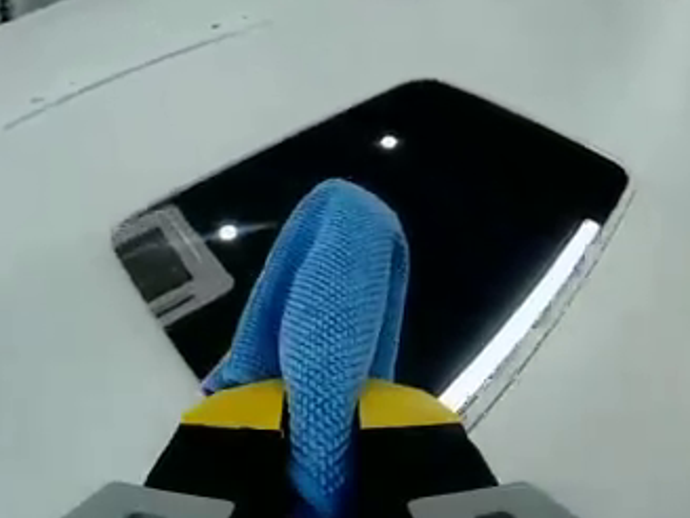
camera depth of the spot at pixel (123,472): 11.9 cm
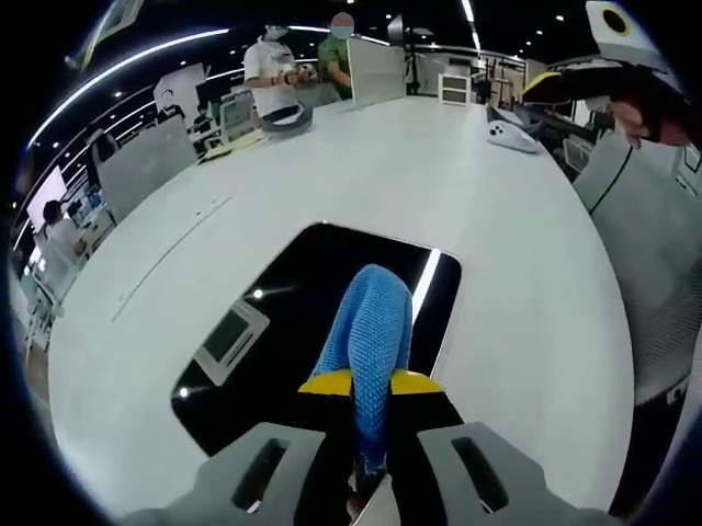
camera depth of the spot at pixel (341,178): 32.5 cm
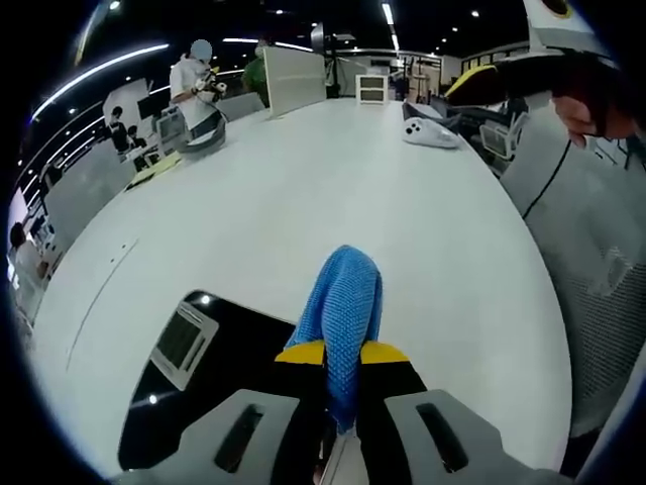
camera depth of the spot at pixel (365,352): 8.6 cm
